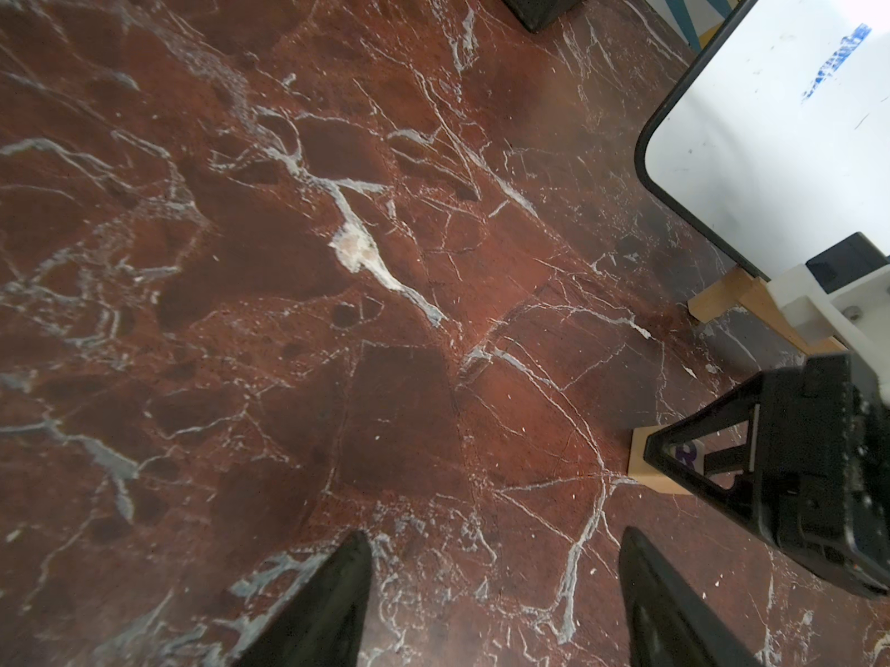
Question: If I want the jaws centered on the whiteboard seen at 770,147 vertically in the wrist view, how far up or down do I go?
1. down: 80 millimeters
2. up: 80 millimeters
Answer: 2. up: 80 millimeters

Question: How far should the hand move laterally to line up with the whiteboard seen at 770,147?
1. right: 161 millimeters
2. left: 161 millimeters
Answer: 1. right: 161 millimeters

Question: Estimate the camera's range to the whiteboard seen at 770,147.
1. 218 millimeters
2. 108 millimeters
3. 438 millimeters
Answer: 1. 218 millimeters

